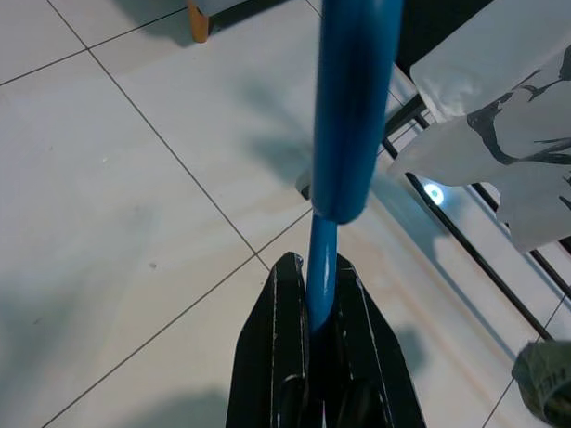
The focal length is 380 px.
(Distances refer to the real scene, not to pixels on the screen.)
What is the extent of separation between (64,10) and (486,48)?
32.93 inches

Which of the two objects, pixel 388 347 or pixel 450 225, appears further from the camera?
pixel 450 225

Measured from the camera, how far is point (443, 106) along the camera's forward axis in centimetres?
43.6

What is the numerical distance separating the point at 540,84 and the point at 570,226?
214 mm

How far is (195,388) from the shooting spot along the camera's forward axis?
0.643 metres

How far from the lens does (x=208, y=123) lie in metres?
0.810

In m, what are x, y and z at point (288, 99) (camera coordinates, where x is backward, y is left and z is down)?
(-0.882, -0.005, -0.267)

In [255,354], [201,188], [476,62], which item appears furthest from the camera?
[201,188]

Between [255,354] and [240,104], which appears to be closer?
[255,354]

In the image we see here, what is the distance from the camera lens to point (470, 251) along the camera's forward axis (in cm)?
80.6

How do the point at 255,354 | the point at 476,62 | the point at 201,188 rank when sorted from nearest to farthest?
the point at 255,354
the point at 476,62
the point at 201,188

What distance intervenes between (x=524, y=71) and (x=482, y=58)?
4.2 centimetres

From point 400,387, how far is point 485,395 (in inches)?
35.12

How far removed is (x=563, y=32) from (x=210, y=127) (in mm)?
625

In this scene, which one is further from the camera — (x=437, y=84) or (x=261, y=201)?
(x=261, y=201)

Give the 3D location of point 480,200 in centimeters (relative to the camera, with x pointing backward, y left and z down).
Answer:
(-95.4, -49.0, -3.5)

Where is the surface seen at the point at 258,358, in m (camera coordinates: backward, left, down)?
(-0.069, 0.005, 0.026)

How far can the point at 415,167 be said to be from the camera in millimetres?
609

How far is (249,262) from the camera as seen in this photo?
742 millimetres

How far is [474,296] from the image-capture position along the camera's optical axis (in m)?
0.857

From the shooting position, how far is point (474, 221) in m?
0.924

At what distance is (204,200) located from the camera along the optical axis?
757 millimetres

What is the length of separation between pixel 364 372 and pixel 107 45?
921mm
